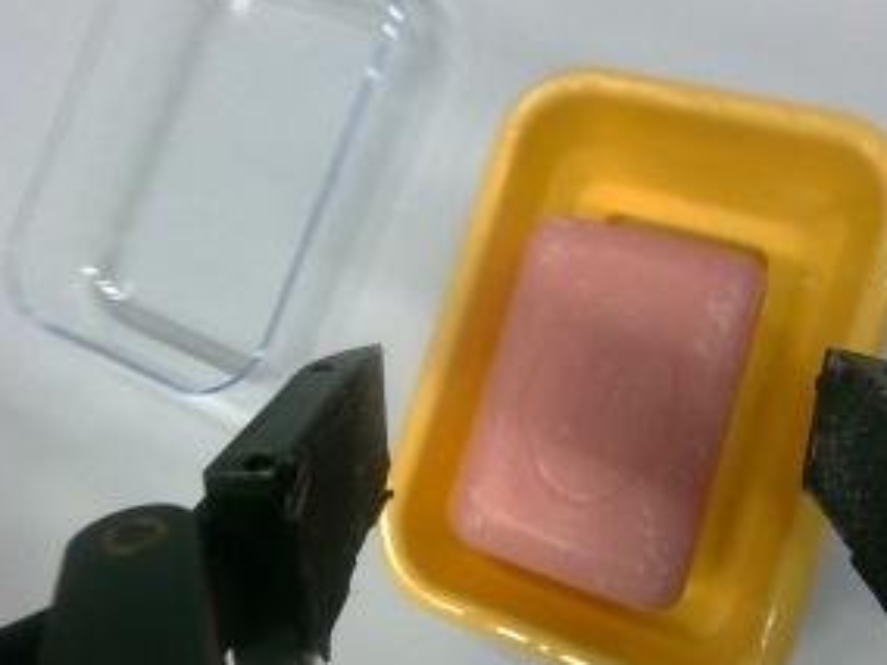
breadth of the pink soap near (613, 404) (centimetres): 5.1
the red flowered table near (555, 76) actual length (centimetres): No red flowered table in view
